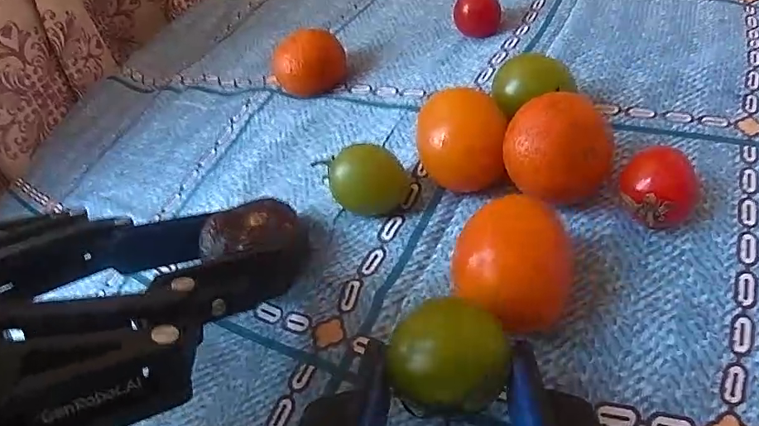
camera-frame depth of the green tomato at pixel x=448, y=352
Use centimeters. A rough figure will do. roughly 11 centimeters
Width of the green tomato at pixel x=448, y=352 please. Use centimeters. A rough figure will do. roughly 3 centimeters
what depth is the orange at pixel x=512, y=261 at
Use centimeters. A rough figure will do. roughly 13 centimeters
